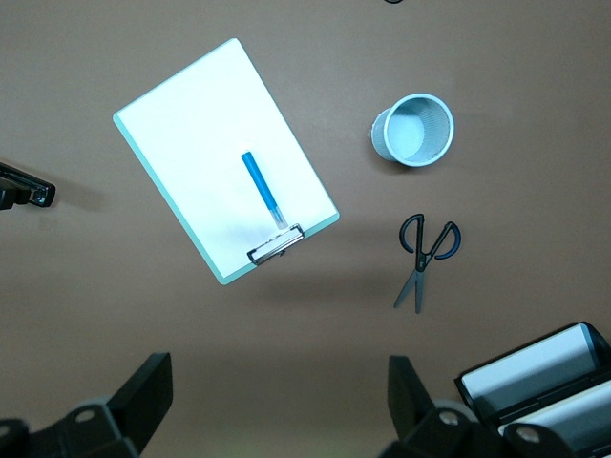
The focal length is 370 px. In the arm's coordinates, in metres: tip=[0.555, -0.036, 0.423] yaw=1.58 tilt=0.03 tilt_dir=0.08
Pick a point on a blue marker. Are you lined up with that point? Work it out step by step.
Blue marker: pixel (246, 156)
Going straight down, the gripper lands at: (297, 229)
Error right in the image ≈ -0.074 m
Error up in the image ≈ 0.112 m
Image right, in the arm's axes = (cos(yaw), sin(yaw)) = (cos(1.58), sin(1.58)) = (-0.009, 1.000)
Image up, in the arm's axes = (-sin(yaw), cos(yaw)) = (-1.000, -0.009)
Move = error right × image right + error up × image up = -0.074 × (-0.009, 1.000) + 0.112 × (-1.000, -0.009) = (-0.111, -0.075) m
Target = tip + move = (0.555, -0.036) + (-0.111, -0.075) = (0.444, -0.111) m
Distance to move = √((-0.111)² + (-0.075)²) = 0.134 m
Lined up (within 0.02 m)? 0.134 ≥ 0.02, so no
